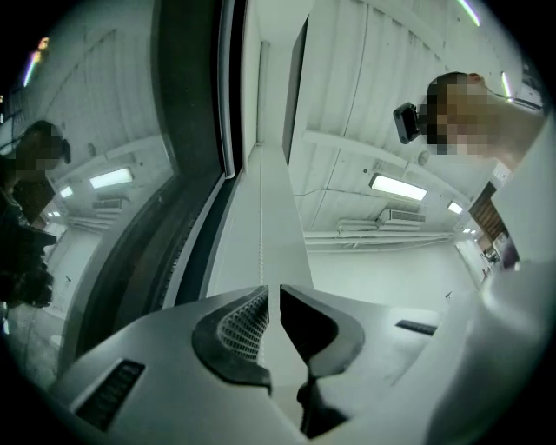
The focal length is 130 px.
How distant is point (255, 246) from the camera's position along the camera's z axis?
34.4 centimetres

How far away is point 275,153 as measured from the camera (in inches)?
34.38

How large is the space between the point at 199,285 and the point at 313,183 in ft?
5.312

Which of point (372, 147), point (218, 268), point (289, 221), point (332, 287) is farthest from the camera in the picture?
point (332, 287)

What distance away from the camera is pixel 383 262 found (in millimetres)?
2036

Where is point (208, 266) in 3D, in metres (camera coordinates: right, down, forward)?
(-0.153, 0.098, 0.261)

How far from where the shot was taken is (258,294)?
0.296 ft

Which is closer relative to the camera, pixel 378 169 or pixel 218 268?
pixel 218 268

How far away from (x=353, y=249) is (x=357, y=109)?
200.5 cm

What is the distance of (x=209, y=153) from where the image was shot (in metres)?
0.331

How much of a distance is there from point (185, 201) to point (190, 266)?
0.141m

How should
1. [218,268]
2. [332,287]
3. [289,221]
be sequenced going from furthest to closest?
[332,287]
[289,221]
[218,268]

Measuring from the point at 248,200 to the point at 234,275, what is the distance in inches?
11.13

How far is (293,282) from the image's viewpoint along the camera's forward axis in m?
0.279

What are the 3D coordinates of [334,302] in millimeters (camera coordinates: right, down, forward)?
(35, 49, 70)

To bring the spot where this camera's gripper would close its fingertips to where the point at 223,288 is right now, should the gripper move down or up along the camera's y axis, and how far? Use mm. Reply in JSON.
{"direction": "down", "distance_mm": 95}

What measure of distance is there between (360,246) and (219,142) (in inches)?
98.34

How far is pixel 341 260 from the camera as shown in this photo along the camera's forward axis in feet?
6.713

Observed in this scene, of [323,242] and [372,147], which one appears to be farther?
[323,242]

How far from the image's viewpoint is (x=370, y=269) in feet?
6.404

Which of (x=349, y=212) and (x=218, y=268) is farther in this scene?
(x=349, y=212)

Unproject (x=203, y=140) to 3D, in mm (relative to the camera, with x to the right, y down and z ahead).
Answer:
(-195, -216, 289)

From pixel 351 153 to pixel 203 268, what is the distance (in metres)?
1.716

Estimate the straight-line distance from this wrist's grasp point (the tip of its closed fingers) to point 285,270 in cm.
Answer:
20.0

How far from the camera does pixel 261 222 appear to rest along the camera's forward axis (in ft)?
1.324

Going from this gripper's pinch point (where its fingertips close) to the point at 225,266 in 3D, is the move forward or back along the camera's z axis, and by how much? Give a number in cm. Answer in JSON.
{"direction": "forward", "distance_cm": 18.6}

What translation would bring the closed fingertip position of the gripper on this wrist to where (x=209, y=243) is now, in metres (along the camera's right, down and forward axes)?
(-0.169, -0.001, 0.181)
